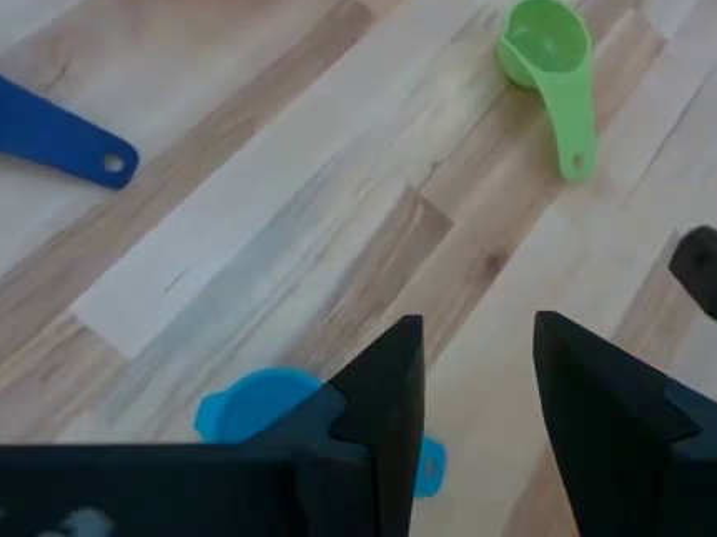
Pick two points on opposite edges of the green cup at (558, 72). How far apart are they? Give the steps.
True size ≈ 11.7 cm
Edge pixels: (518, 0), (597, 141)
Apparent size = sqrt((597 - 518)^2 + (141 - 0)^2) = 162 px
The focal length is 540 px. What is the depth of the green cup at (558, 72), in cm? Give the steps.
Depth = focal length * true size / apparent size = 540 * 11.7 / 162 = 39.0 cm
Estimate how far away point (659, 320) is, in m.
0.390
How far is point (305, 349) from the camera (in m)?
0.308
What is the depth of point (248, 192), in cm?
32.5
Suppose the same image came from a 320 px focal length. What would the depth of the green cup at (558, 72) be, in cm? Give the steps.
Depth = focal length * true size / apparent size = 320 * 11.7 / 162 = 23.1 cm
